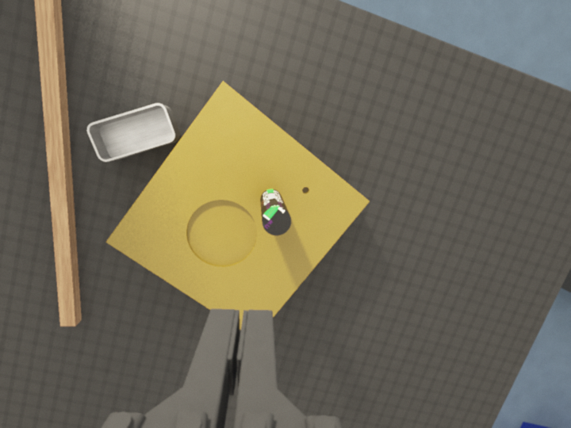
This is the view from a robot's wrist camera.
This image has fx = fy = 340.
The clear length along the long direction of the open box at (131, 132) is 0.060 m.
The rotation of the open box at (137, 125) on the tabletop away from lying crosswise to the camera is 17°.
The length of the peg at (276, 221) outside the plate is 0.067 m.
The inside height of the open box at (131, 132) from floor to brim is 0.018 m.
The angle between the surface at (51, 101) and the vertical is 90°.
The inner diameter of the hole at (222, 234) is 0.052 m.
